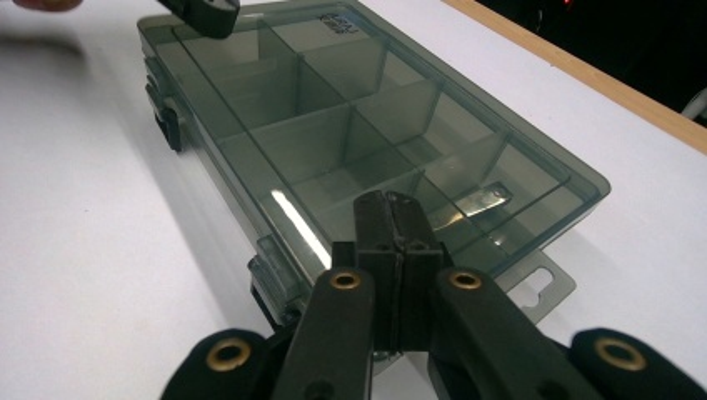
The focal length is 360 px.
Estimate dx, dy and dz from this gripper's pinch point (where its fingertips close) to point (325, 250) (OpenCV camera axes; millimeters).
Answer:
(-16, 7, -19)

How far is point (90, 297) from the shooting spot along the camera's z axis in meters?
0.135

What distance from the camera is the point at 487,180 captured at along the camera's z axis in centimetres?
19.7

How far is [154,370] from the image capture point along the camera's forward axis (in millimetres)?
123

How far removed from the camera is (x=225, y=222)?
166 mm

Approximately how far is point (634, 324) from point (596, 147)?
13.5 centimetres

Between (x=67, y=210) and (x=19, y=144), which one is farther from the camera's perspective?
(x=19, y=144)

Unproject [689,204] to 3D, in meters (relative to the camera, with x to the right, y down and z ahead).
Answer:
(0.211, 0.003, 0.225)

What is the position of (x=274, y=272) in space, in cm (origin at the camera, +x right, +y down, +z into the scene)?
(-2.1, 1.9, 9.7)

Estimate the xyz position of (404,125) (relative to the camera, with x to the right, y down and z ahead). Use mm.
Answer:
(29, -42, 207)

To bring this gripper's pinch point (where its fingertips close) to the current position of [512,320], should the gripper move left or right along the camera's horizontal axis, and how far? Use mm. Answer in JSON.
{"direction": "right", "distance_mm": 17}

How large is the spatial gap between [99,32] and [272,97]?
157mm

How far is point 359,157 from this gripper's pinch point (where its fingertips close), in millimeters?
83

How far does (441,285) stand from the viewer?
6.9 cm

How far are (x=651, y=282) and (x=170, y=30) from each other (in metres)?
0.270

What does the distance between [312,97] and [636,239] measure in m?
0.194

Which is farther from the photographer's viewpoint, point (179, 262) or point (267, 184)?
point (179, 262)

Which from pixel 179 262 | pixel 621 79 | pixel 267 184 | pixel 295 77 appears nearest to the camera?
pixel 267 184

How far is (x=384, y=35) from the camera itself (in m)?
0.219

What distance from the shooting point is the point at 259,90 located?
192 millimetres

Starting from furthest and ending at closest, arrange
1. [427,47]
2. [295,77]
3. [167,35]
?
1. [427,47]
2. [295,77]
3. [167,35]

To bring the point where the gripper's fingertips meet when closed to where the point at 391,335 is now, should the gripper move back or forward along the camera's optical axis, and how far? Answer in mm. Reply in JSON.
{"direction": "back", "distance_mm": 33}

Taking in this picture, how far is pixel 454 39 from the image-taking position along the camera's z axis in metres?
0.334

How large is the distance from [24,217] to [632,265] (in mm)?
287

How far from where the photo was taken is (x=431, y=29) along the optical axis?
34.2cm

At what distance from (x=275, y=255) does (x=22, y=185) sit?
0.139 m

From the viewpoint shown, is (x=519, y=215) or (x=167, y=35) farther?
(x=167, y=35)
